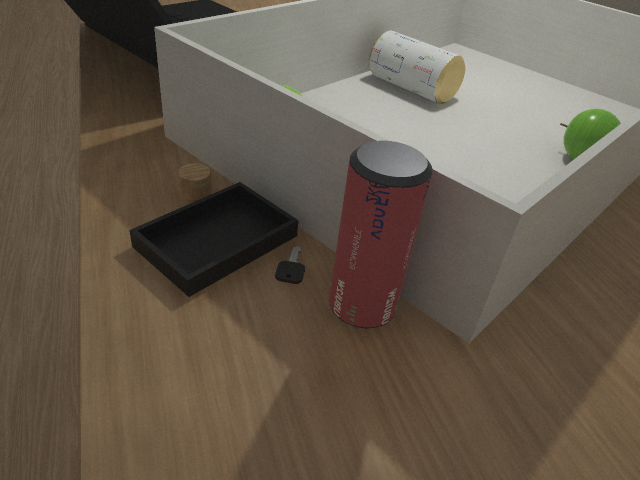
Where along the depth axis is the tray @ [213, 237], counting from the camera? Answer: 46.4 centimetres
If I drew a straight line from the can @ [377, 231] to the tray @ [213, 237], how long would it be? Answer: 17.9 centimetres
Of the two, the key @ [291, 269] and the surface at [394, 238], which is closest to the camera? Answer: The surface at [394, 238]
